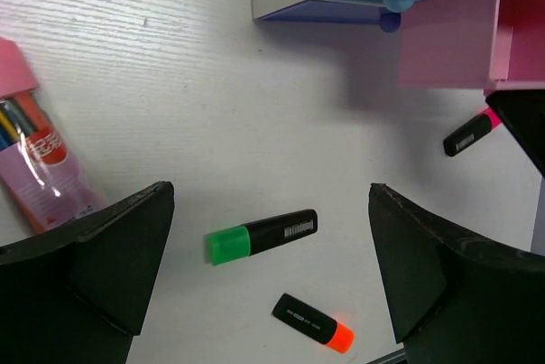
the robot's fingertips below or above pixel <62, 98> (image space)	Below
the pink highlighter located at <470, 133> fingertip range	0.369 m
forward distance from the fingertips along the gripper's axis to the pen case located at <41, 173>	0.030 m
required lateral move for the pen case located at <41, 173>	Left
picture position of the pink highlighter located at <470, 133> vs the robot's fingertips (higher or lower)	Higher
